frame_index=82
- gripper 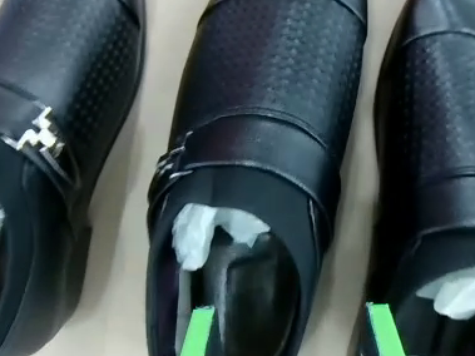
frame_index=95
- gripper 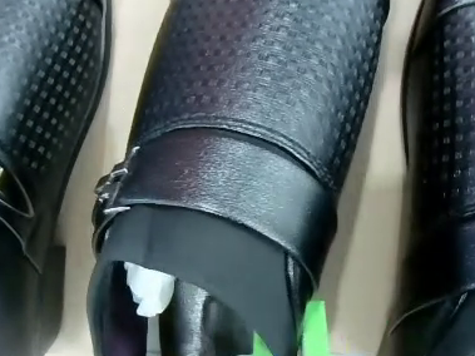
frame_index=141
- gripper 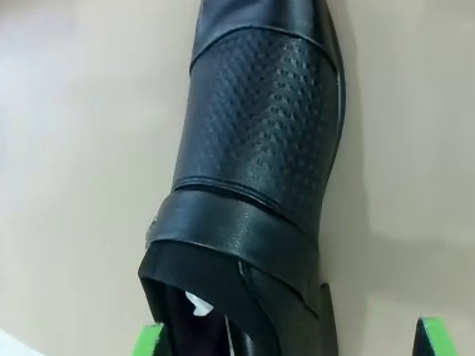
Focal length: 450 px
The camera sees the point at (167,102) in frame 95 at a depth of 136 mm.
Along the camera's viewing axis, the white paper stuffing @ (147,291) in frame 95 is 126 mm out.
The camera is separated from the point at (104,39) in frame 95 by 195 mm.
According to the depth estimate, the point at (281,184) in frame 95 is 119 mm from the camera.
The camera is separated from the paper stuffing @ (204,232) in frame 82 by 174 mm.
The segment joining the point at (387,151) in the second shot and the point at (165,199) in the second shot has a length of 115 mm.
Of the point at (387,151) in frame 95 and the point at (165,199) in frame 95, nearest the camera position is the point at (165,199) in frame 95.
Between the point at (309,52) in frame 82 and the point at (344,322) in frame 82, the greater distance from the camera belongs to the point at (344,322) in frame 82.
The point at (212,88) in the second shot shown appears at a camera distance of 131 mm.
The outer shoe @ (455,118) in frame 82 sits 178 mm from the camera.
